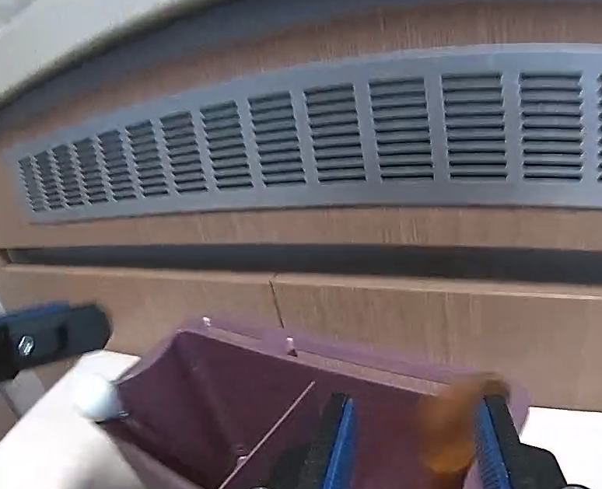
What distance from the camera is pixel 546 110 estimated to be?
198 mm

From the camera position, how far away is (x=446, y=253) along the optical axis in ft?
0.86

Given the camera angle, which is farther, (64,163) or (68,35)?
(64,163)

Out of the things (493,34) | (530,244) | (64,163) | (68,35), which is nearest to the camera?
(493,34)

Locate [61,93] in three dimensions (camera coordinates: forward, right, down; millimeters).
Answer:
(358, -210, -128)

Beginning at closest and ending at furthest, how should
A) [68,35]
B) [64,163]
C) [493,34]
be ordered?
[493,34] < [68,35] < [64,163]

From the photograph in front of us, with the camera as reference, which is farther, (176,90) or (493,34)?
(176,90)

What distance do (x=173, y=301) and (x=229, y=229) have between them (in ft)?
0.35

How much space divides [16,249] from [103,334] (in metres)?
0.46

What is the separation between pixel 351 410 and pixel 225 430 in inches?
7.31

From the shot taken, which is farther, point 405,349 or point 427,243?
point 405,349

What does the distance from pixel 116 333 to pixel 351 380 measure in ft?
1.11

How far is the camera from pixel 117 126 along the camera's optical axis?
0.34m

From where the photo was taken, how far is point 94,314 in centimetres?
17.4

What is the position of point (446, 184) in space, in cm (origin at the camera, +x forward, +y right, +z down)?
(23.8, 7.4, -3.2)

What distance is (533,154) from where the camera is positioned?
0.689 feet

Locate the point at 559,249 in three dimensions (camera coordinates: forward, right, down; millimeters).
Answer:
(222, 132, 1)

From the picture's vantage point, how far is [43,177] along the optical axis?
412 millimetres

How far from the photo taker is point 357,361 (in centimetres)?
20.1

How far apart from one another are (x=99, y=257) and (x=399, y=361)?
342mm

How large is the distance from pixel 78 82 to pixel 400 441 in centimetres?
34.8

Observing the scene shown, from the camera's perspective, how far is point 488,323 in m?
0.26

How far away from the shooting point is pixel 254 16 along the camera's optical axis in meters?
0.25
